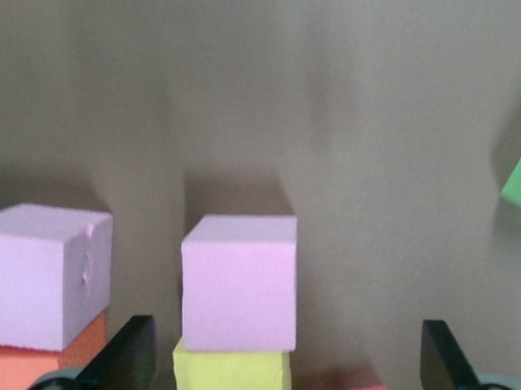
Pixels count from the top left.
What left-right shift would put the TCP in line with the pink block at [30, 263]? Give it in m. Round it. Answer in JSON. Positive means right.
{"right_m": -0.14}
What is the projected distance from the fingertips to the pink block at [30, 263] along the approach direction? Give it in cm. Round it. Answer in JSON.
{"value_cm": 7}
